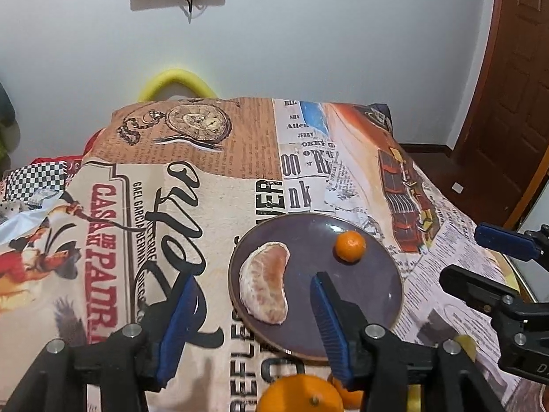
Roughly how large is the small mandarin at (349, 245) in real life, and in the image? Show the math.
True size: about 3.9 cm
Opposite edges: (342, 261), (357, 231)
Size in the image = sqrt((357 - 342)^2 + (261 - 231)^2) = 34 px
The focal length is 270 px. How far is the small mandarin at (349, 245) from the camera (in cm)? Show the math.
Distance = focal length * true size / size in the image = 270 * 3.9 / 34 = 31.0 cm
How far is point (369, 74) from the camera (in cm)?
131.6
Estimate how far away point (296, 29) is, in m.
1.08
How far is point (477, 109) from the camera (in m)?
1.44
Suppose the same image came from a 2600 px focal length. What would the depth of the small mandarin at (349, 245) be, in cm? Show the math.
Distance = focal length * true size / size in the image = 2600 * 3.9 / 34 = 298.2 cm
